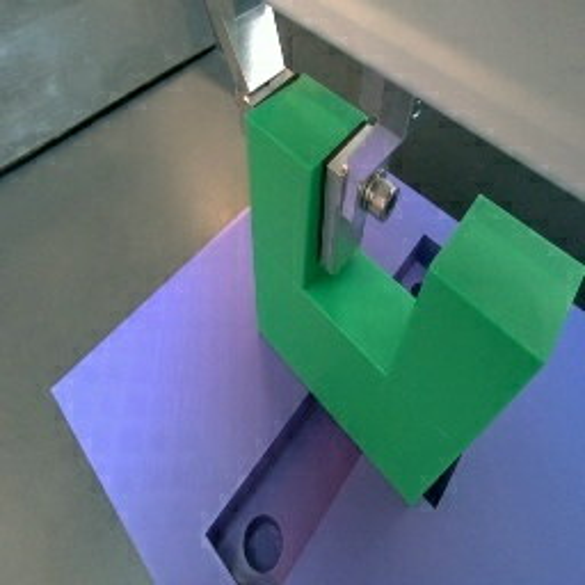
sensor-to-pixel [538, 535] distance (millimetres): 154
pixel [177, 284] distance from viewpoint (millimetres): 213
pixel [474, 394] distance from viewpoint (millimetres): 103
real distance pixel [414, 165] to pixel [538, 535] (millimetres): 238
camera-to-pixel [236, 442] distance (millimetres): 171
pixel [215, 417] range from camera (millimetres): 177
